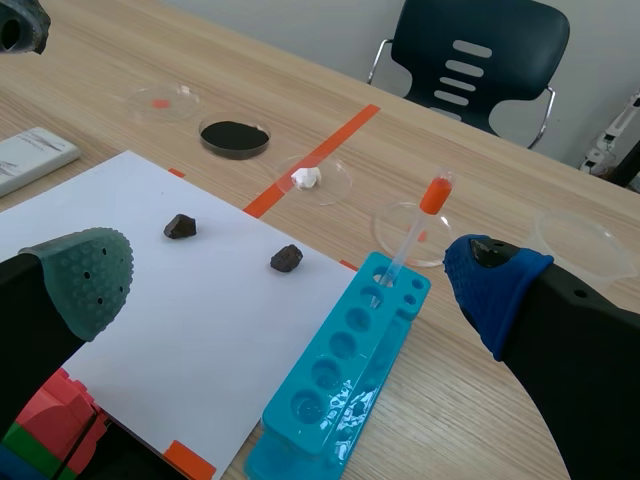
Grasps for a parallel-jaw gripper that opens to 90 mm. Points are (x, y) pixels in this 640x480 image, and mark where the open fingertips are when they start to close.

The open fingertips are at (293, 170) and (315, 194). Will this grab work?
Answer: Yes

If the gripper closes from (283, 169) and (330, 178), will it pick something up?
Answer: No

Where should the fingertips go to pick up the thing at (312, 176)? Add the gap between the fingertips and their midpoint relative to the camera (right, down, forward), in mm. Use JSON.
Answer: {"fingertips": [[281, 176], [329, 185]], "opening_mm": 55, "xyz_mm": [-23, -65, 446]}

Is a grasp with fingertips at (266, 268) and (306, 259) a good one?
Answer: Yes

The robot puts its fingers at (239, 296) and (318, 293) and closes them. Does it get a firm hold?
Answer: No

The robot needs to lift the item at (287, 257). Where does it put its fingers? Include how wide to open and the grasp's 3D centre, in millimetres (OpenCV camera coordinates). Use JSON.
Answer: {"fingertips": [[249, 265], [321, 260]], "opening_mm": 66, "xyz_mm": [-36, 23, 356]}

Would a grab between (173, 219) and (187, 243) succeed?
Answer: Yes

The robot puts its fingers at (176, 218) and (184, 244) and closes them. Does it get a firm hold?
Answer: Yes

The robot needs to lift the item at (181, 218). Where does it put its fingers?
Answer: [[140, 225], [219, 236]]

